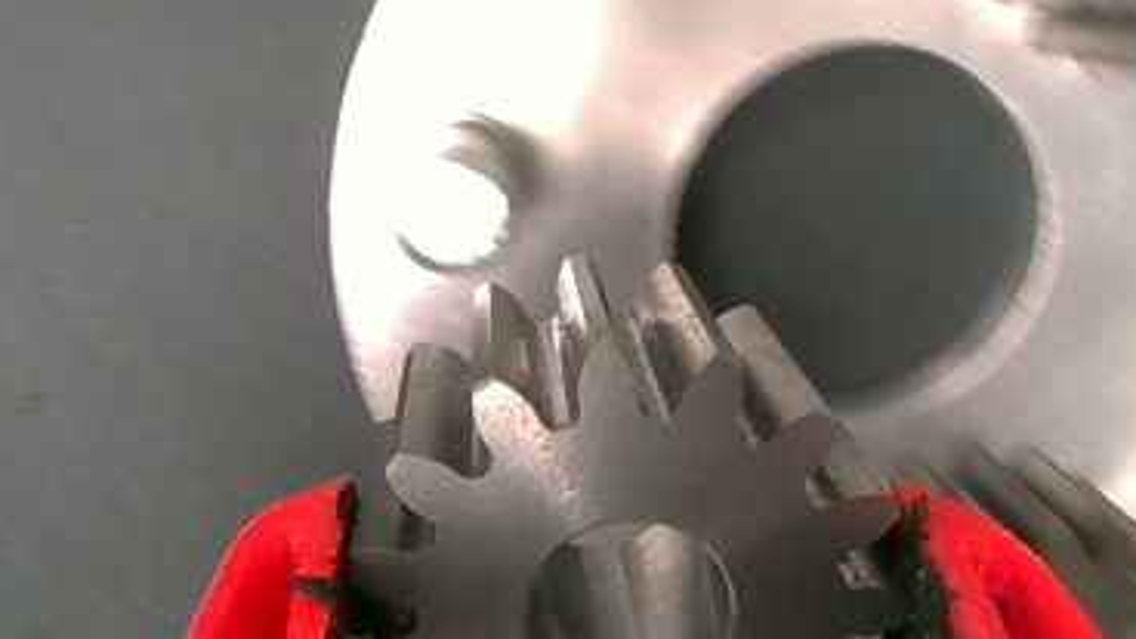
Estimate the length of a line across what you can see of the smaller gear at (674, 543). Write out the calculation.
True size ≈ 3.7 cm
Endpoints: (356, 543), (872, 543)
Size in the image = 872 - 356 = 516 px
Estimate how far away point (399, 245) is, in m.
0.164
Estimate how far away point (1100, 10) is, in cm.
14.5
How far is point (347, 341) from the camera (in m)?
0.171
